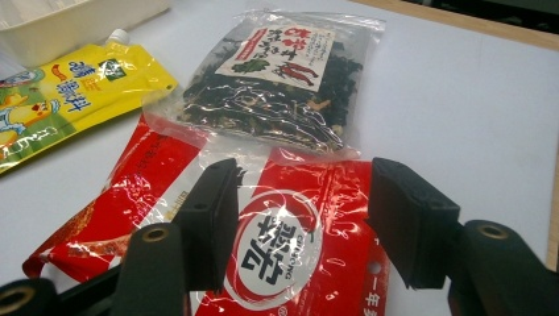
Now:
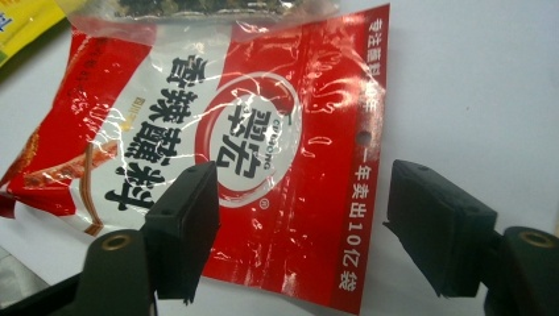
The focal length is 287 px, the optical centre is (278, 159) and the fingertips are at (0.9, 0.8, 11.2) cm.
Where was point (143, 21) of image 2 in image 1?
[199, 128]
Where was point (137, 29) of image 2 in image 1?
[194, 134]
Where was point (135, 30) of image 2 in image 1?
[192, 135]
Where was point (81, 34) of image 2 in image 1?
[143, 127]
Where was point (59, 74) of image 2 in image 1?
[115, 153]
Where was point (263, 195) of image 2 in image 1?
[282, 304]
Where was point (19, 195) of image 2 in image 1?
[57, 261]
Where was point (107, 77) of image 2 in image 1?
[162, 168]
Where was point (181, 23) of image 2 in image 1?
[230, 136]
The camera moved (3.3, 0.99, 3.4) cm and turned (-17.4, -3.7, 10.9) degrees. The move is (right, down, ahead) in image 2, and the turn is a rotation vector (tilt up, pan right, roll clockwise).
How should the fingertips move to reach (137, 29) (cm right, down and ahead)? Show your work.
Match in image 1: (194, 134)
Lens distortion: small
Corrected for the turn = (194, 134) rotated by (17.4, 3.7, -10.9) degrees = (197, 59)
Shift in x = 197 - 137 = 60 px
Pixels from centre = 197 - 278 = -81 px
Depth = (focal length * move right - pixels from centre * move ahead) / shift = (287 * 3.3 - (-81) * 3.4) / 60 = (947.1 - (-275.4)) / 60 = 1222.5 / 60 = 20.4 cm
Right of the camera = (x - centre x) * depth / focal length = (137 - 278) * 20.4 / 287 = -10.0 cm
Down from the camera = (y - centre y) * depth / focal length = (29 - 159) * 20.4 / 287 = -9.2 cm
From the fingertips = (right, down, depth) - fingertips = (-10.0, -9.2, 20.4) - (0.9, 0.8, 11.2) = (-10.9, -10.0, 9.2) cm
If I closed now, would that point be between the fingertips? no
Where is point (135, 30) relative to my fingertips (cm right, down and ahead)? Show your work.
Match in image 1: (192, 135)
Lens distortion: small
Corrected for the turn = (192, 135) rotated by (17.4, 3.7, -10.9) degrees = (195, 60)
Shift in x = 195 - 135 = 60 px
Pixels from centre = 195 - 278 = -83 px
Depth = (focal length * move right - pixels from centre * move ahead) / shift = (287 * 3.3 - (-83) * 3.4) / 60 = (947.1 - (-282.2)) / 60 = 1229.3 / 60 = 20.5 cm
Right of the camera = (x - centre x) * depth / focal length = (135 - 278) * 20.5 / 287 = -10.2 cm
Down from the camera = (y - centre y) * depth / focal length = (30 - 159) * 20.5 / 287 = -9.2 cm
From the fingertips = (right, down, depth) - fingertips = (-10.2, -9.2, 20.5) - (0.9, 0.8, 11.2) = (-11.1, -10.0, 9.3) cm
If I closed now, would that point be between the fingertips? no
